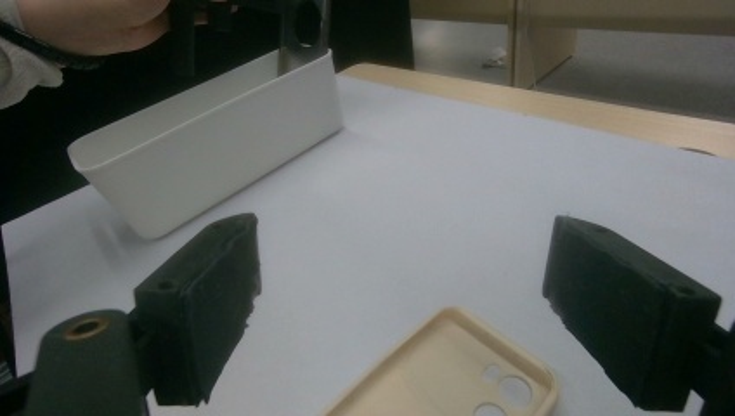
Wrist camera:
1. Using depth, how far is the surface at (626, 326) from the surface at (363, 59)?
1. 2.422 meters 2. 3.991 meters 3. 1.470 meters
3
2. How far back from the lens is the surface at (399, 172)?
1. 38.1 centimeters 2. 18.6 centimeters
1
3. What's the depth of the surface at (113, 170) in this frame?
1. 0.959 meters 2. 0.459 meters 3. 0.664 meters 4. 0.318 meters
4
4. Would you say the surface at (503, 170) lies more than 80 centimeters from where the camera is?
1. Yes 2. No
2
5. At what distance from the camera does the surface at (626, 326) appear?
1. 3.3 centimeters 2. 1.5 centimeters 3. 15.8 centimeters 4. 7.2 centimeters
4
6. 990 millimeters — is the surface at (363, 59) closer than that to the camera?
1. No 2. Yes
1
